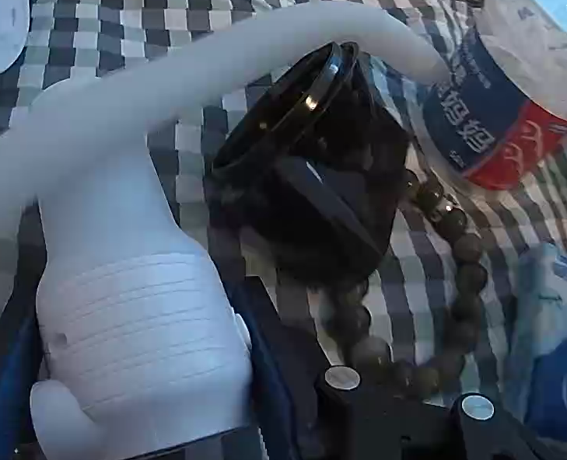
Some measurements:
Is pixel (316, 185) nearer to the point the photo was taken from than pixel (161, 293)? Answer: No
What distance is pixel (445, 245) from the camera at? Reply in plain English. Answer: In this image, the depth of pixel (445, 245) is roughly 6.9 inches.
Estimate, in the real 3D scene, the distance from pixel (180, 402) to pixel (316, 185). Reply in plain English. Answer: The straight-line distance between pixel (180, 402) and pixel (316, 185) is 2.5 inches.
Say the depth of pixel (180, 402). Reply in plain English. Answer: In camera coordinates, pixel (180, 402) has a depth of 3.2 inches.
